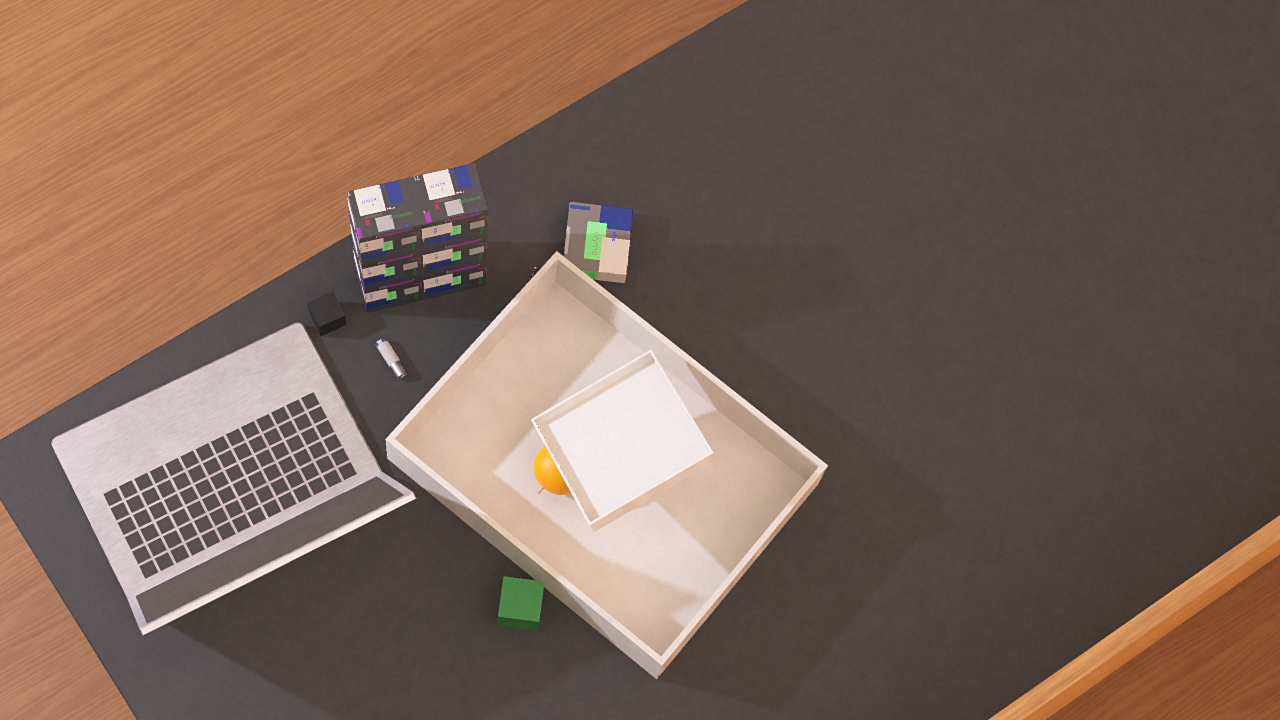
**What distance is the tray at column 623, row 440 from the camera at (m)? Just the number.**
2.65

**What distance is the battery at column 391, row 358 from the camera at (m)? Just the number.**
2.74

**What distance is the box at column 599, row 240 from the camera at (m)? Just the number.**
2.79

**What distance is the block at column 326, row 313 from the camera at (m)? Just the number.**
2.73

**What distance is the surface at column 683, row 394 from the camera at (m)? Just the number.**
2.76

